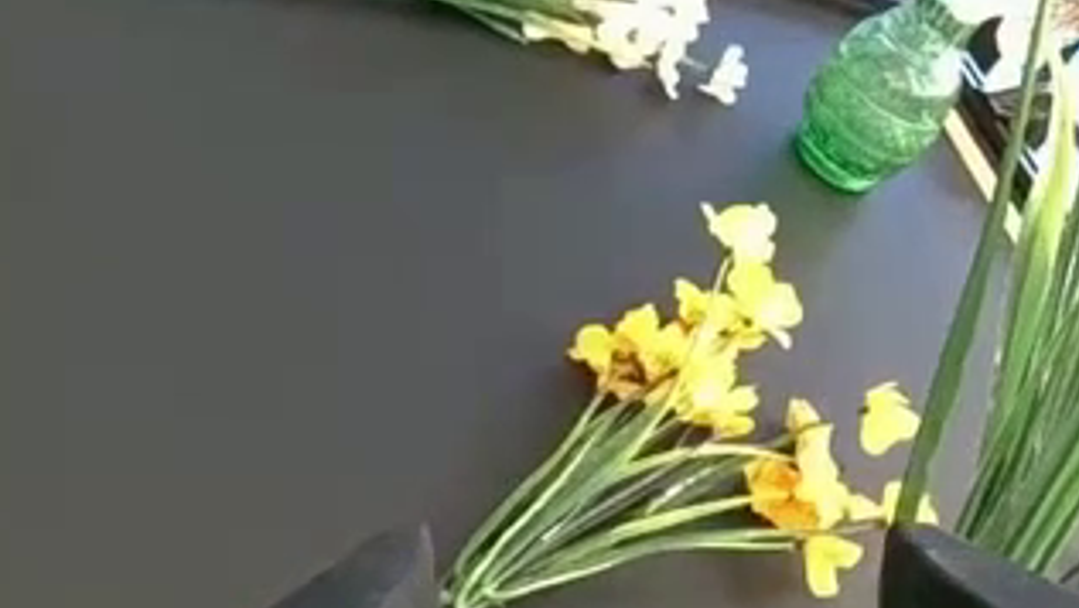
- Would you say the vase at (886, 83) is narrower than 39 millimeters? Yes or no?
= no
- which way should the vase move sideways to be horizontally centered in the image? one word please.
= left
